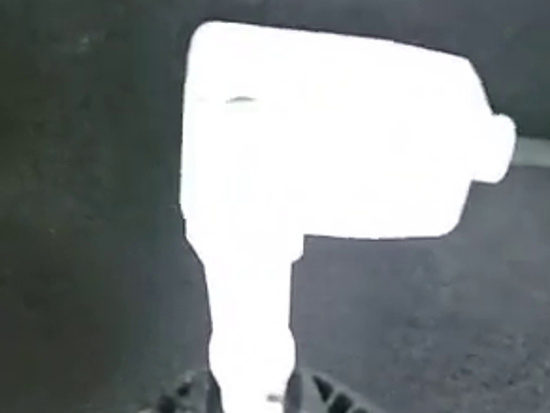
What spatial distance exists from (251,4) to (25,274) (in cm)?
7.6

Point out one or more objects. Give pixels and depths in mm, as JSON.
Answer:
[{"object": "white two-prong plug", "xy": [253, 353], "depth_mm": 128}, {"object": "white outlet socket", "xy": [338, 132], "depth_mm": 132}]

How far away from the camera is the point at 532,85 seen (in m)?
0.149

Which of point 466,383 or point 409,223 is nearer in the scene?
point 409,223

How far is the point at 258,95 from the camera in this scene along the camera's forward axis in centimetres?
13.2

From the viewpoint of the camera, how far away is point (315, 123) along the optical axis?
132 millimetres

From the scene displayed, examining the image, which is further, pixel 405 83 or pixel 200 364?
pixel 200 364

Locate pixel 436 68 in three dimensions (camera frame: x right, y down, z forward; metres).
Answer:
(0.025, -0.022, 0.137)

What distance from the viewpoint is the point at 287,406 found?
131 mm

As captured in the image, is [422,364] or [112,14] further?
[422,364]

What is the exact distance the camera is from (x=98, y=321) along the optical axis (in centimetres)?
18.6

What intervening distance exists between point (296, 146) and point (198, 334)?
0.228 ft

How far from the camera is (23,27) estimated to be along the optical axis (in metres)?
0.150

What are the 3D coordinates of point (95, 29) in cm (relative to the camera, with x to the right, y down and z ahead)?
(-3.0, -3.0, 14.9)

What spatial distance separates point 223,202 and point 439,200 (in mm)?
37

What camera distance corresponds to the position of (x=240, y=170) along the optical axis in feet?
0.421

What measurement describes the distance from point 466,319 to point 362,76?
2.76 inches

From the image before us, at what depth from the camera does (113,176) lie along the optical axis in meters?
0.166
